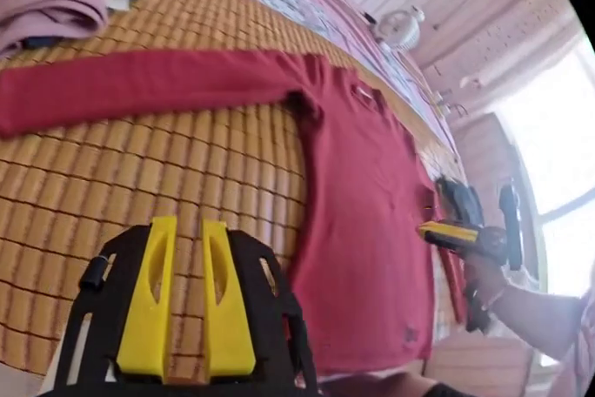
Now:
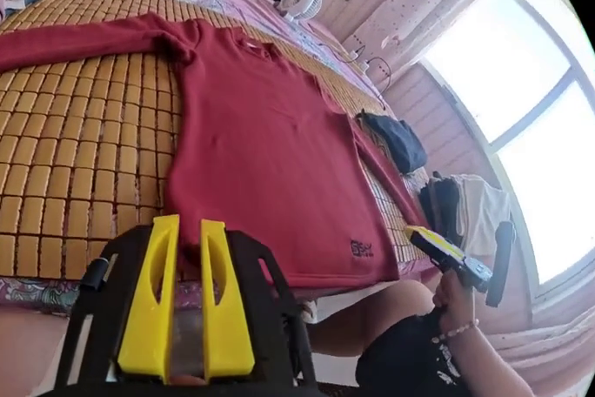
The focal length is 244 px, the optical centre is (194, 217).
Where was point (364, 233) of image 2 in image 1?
[418, 319]
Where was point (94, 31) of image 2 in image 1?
[219, 65]
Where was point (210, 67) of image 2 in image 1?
[332, 129]
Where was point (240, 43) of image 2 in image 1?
[354, 90]
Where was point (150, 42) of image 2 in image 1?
[284, 94]
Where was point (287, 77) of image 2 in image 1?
[391, 139]
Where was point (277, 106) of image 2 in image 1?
[381, 183]
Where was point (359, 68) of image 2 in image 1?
[440, 111]
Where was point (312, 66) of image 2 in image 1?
[405, 115]
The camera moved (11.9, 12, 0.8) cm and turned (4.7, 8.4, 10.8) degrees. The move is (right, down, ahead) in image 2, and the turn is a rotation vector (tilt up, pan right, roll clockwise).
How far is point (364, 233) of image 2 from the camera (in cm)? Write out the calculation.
In image 1: (418, 319)
Lens distortion: too large to triangulate
Depth ≈ 36.7 cm
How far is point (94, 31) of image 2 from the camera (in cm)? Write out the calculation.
In image 1: (219, 65)
Lens distortion: too large to triangulate
Depth ≈ 31.6 cm
